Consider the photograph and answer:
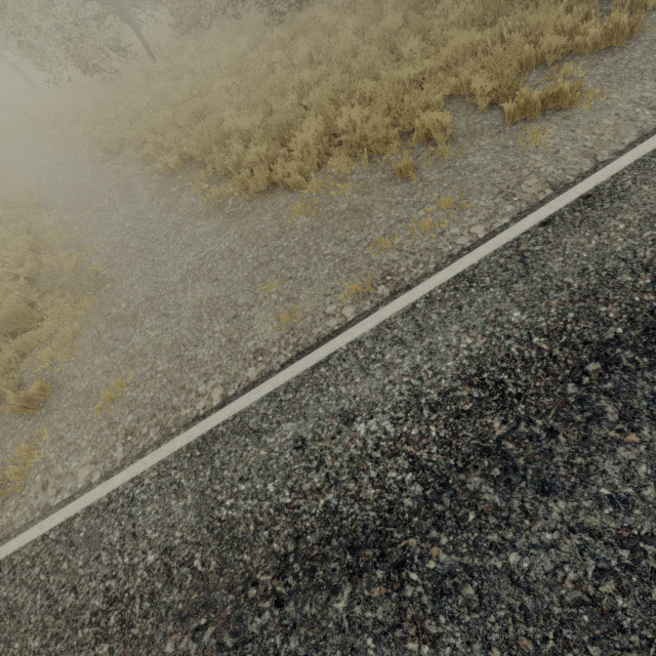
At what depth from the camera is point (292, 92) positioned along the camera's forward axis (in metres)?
7.64

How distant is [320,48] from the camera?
917 centimetres

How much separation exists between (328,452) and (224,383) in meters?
1.78

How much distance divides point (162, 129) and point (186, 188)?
3558 mm

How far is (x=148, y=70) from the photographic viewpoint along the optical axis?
42.5ft

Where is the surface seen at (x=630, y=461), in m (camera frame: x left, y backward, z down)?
(-2.21, -2.39, 0.98)

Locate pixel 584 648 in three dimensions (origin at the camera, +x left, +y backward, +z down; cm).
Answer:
(-157, -200, 196)

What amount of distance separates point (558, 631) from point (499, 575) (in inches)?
15.2

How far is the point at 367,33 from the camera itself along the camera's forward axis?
8.71 m

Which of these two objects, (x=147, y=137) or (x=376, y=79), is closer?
(x=376, y=79)

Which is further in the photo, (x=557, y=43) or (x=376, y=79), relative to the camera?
(x=376, y=79)

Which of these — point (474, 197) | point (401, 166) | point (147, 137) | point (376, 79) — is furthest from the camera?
point (147, 137)

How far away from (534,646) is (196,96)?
569 inches

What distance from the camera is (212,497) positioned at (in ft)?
10.8

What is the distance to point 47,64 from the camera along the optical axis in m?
13.1

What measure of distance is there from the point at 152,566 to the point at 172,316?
3404 millimetres

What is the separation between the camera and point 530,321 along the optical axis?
3.22 m

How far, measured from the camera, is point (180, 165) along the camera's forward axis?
8.70m

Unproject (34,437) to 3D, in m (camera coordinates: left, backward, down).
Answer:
(4.35, -4.86, 1.62)

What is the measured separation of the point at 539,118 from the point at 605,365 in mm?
4277

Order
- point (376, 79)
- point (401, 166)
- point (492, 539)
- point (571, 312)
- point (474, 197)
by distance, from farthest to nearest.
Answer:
point (376, 79), point (401, 166), point (474, 197), point (571, 312), point (492, 539)

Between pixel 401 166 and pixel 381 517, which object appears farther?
pixel 401 166

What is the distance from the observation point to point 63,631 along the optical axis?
3.07 metres
